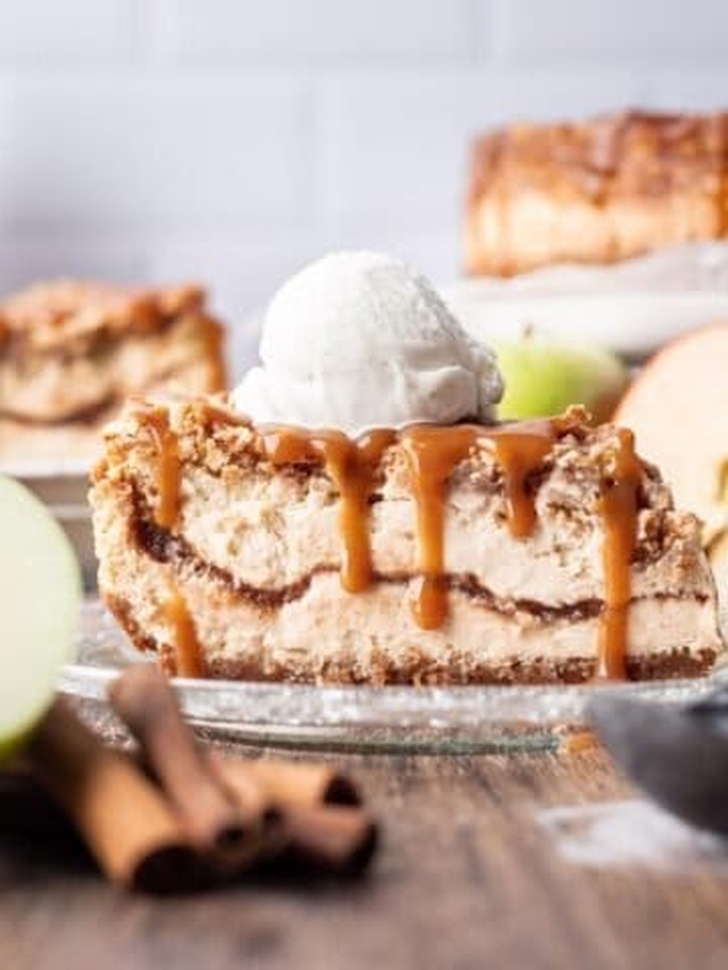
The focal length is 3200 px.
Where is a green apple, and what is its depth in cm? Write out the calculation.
Position in the image: (559, 378)
Edges: (502, 372), (627, 380)
Apparent span = √((627 − 502)² + (380 − 372)²) = 125 px
Actual span ≈ 3.3 cm
Depth = focal length × actual span ÷ apparent span = 3200 × 3.3 ÷ 125 = 84.5 cm
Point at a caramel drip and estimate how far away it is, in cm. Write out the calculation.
Position in the image: (617, 556)
Edges: (611, 677), (625, 429)
Apparent span = √((625 − 611)² + (677 − 429)²) = 248 px
Actual span ≈ 4.9 cm
Depth = focal length × actual span ÷ apparent span = 3200 × 4.9 ÷ 248 = 63.2 cm
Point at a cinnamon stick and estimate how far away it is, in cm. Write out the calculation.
Position in the image: (114, 807)
Edges: (41, 724), (183, 888)
Apparent span = √((183 − 41)² + (888 − 724)²) = 217 px
Actual span ≈ 3.5 cm
Depth = focal length × actual span ÷ apparent span = 3200 × 3.5 ÷ 217 = 51.6 cm
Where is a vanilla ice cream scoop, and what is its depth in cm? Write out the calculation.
Position in the image: (367, 352)
Edges: (261, 342), (496, 366)
Apparent span = √((496 − 261)² + (366 − 342)²) = 236 px
Actual span ≈ 4.8 cm
Depth = focal length × actual span ÷ apparent span = 3200 × 4.8 ÷ 236 = 65.1 cm
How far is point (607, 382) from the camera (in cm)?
85.4
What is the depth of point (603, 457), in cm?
63.2
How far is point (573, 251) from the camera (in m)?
0.93
